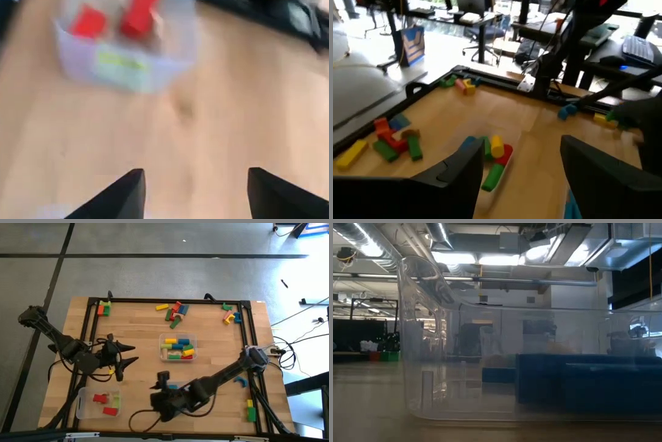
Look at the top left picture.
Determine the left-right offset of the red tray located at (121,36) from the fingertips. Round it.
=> Left 7 centimetres
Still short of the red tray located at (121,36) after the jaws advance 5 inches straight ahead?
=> Yes
